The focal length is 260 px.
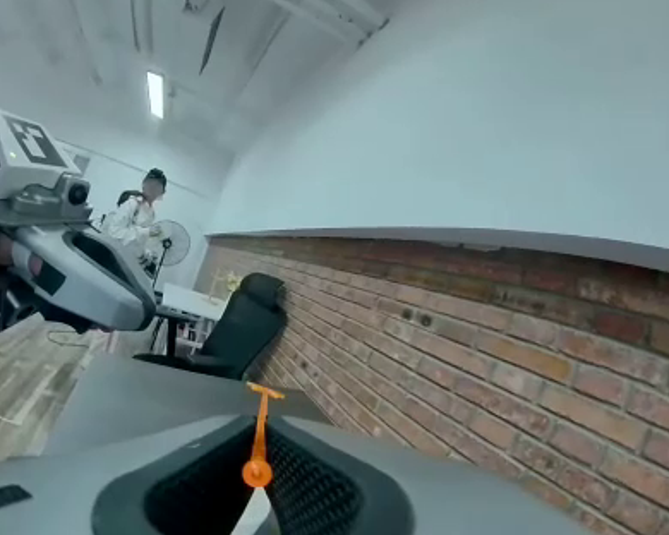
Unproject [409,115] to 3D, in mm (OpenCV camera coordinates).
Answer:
(286, -545, 896)

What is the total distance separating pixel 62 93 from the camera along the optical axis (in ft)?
7.88

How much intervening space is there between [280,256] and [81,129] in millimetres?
4404

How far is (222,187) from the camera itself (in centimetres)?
406.7

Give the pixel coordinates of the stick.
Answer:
(259,444)

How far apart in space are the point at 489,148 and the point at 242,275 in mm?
1938

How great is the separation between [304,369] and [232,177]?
10.862 ft

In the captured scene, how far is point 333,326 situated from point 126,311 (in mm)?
947

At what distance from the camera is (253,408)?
69.4 centimetres

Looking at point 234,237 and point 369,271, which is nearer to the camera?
point 369,271

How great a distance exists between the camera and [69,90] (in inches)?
96.86

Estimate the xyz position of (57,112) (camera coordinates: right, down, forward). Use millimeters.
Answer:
(-4287, -2791, 2400)

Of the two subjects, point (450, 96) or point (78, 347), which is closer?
point (450, 96)

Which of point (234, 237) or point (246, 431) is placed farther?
point (234, 237)

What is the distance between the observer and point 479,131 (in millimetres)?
644

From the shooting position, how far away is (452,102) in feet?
2.46

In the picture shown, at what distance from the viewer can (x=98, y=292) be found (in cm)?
11.2

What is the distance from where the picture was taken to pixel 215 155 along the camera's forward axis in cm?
395.8
